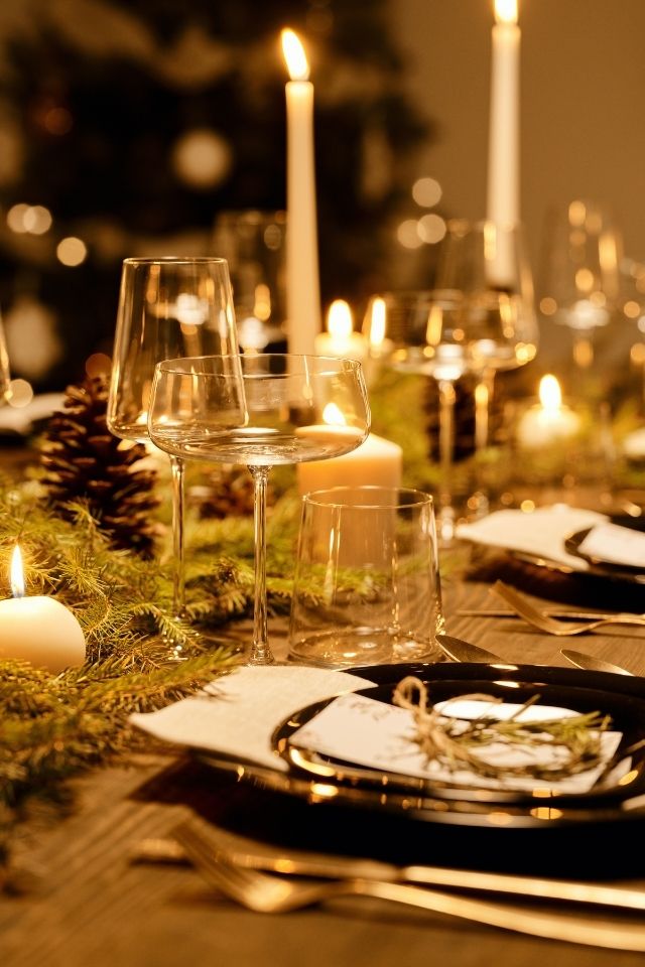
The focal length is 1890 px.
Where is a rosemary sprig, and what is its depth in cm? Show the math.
Pixel: (504, 732)
Endpoints: (395, 704), (601, 752)
Size in the image = sqrt((601 - 395)^2 + (752 - 704)^2) = 212 px
Real size: about 10.0 cm
Distance = focal length * real size / size in the image = 1890 * 10.0 / 212 = 89.2 cm
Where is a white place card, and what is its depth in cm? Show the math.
Pixel: (403, 755)
Endpoints: (300, 728), (627, 765)
Size in the image = sqrt((627 - 300)^2 + (765 - 728)^2) = 329 px
Real size: about 15.6 cm
Distance = focal length * real size / size in the image = 1890 * 15.6 / 329 = 89.6 cm
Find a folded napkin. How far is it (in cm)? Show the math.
Pixel: (245, 709)
Endpoints: (146, 731), (366, 679)
Size in the image = sqrt((366 - 146)^2 + (731 - 679)^2) = 226 px
Real size: about 11.1 cm
Distance = focal length * real size / size in the image = 1890 * 11.1 / 226 = 92.8 cm
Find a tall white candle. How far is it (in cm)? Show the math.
Pixel: (300, 201)
Endpoints: (291, 32), (303, 350)
Size in the image = sqrt((303 - 291)^2 + (350 - 32)^2) = 318 px
Real size: about 23.7 cm
Distance = focal length * real size / size in the image = 1890 * 23.7 / 318 = 140.9 cm
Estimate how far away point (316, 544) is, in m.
1.050
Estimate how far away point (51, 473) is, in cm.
126.9
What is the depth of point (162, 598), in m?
1.122
